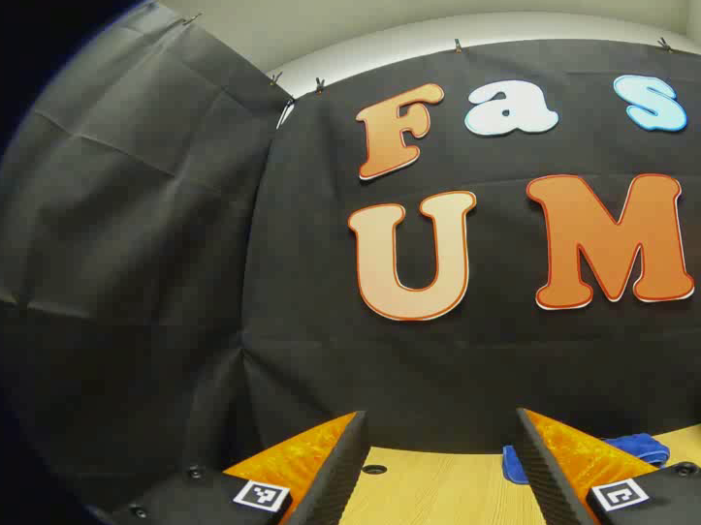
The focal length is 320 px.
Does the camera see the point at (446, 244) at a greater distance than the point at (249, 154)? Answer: No.
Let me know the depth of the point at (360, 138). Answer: It's 84.4 centimetres away.
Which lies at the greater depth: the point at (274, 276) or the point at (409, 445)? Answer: The point at (274, 276).
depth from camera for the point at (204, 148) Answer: Around 73.8 centimetres.
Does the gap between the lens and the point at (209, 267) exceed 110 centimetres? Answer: No.
